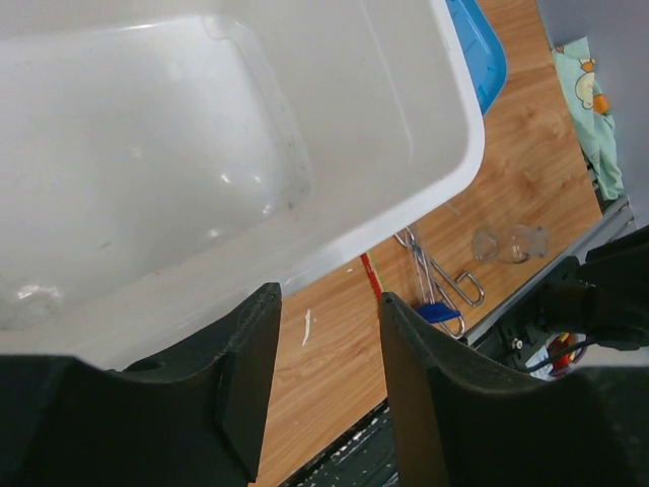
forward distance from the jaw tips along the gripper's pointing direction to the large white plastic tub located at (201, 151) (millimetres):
191
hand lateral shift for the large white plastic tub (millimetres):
left by 113
